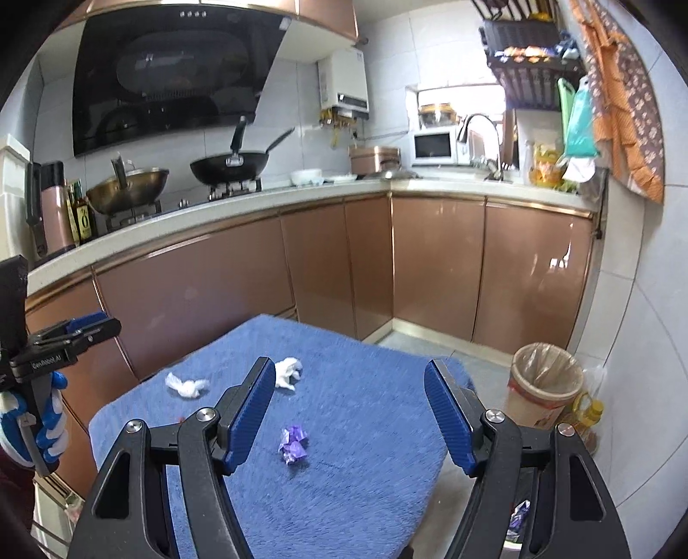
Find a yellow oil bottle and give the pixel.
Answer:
[587, 415]

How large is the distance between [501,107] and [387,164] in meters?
0.869

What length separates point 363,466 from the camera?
0.308 metres

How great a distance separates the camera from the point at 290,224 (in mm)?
806

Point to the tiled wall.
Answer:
(637, 344)

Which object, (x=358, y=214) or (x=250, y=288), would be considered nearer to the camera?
(x=250, y=288)

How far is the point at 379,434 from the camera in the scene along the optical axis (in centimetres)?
36.0

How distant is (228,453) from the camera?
0.207 ft

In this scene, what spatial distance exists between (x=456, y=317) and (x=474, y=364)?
244mm

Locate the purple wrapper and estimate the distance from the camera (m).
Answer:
(293, 444), 0.319 m

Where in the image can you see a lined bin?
(543, 389)

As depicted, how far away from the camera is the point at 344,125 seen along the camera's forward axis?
1512mm

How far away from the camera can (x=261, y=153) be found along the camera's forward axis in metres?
0.821

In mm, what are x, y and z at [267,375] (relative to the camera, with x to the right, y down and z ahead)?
(-35, 35, 104)

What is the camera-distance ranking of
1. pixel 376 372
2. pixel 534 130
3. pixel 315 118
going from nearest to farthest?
pixel 376 372, pixel 534 130, pixel 315 118

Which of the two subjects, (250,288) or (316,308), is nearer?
(250,288)

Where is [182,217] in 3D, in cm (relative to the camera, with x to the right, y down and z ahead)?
(-40.8, -18.3, 53.6)

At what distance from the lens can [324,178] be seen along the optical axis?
1.387 m

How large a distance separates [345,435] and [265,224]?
610mm

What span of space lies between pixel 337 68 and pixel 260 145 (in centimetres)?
72.9

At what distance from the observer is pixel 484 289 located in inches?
40.05
